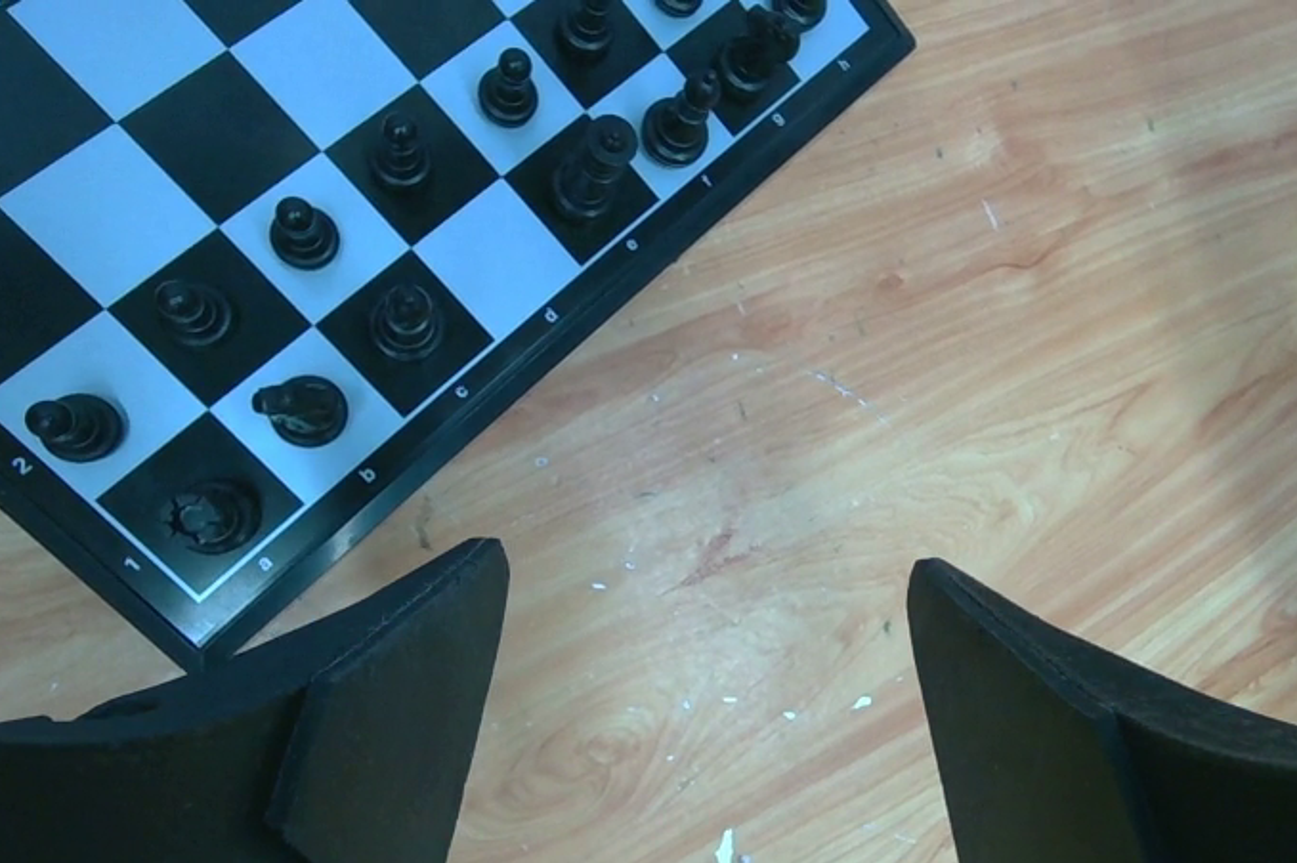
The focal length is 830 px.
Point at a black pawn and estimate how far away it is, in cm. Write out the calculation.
Location: (77, 424)
Edges: (68, 396), (84, 461)
Size in pixels = √((84 - 68)² + (461 - 396)²) = 67 px
Actual size ≈ 1.5 cm
Distance = focal length · actual size / size in pixels = 830 · 1.5 / 67 = 18.6 cm
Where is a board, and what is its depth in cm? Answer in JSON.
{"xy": [111, 128], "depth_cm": 19.3}
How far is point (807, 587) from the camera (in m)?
0.266
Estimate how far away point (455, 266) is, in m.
0.217
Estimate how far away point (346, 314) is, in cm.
20.8
